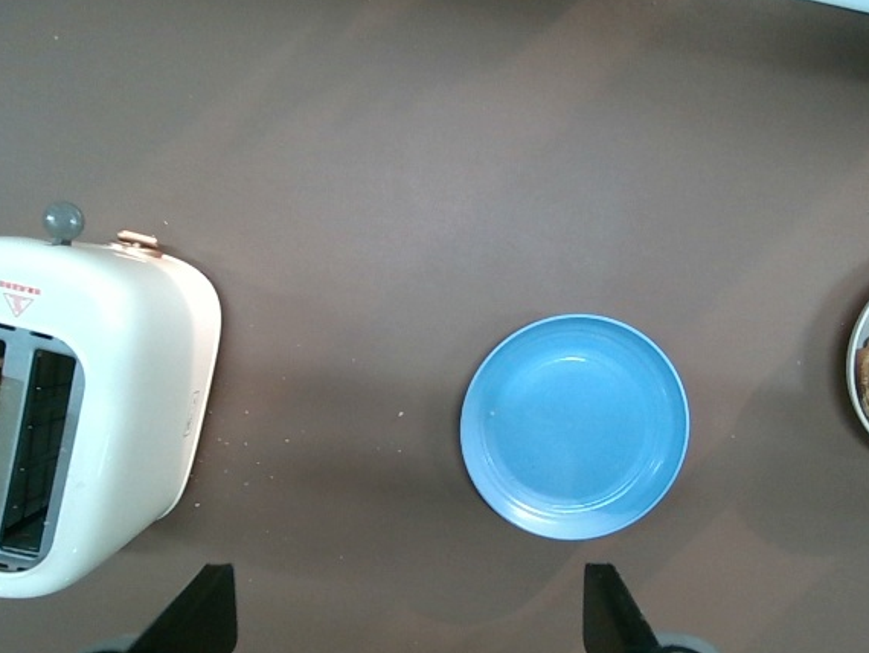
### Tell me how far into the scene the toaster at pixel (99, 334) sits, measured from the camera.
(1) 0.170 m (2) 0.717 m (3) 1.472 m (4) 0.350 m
4

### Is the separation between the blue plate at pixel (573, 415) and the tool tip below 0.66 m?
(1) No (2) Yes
2

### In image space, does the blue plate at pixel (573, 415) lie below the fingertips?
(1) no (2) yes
1

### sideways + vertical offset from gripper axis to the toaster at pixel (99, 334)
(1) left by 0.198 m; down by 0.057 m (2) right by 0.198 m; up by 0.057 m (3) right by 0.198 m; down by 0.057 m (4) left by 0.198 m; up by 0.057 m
4

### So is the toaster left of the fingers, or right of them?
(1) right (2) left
2

